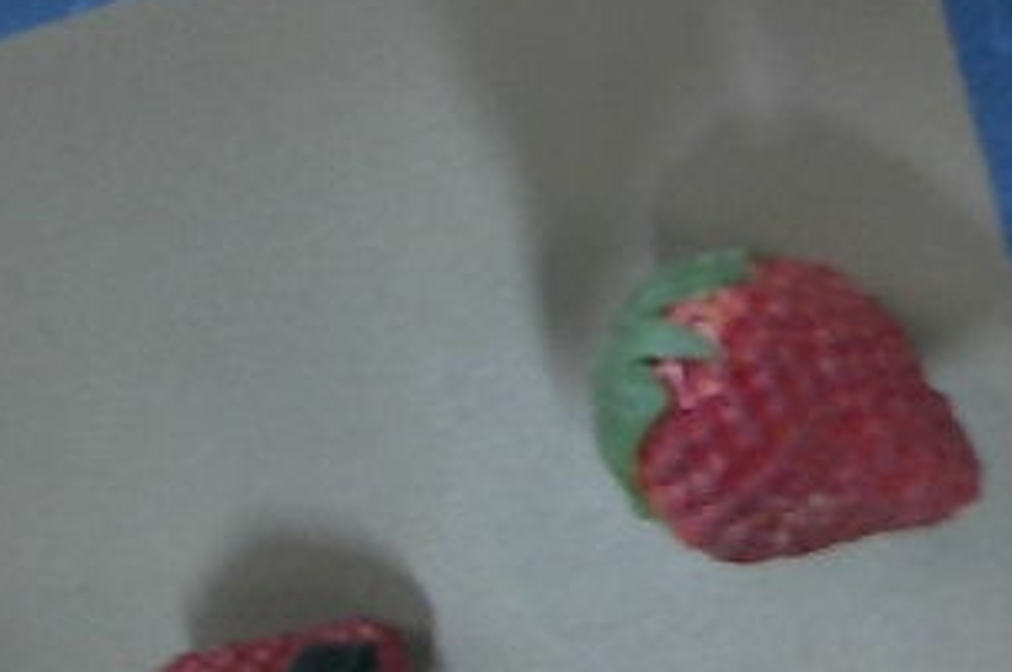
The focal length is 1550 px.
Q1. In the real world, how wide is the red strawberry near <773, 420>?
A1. 1.3 in, roughly.

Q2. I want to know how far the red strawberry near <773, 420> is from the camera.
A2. Roughly 5.8 in from the viewpoint.

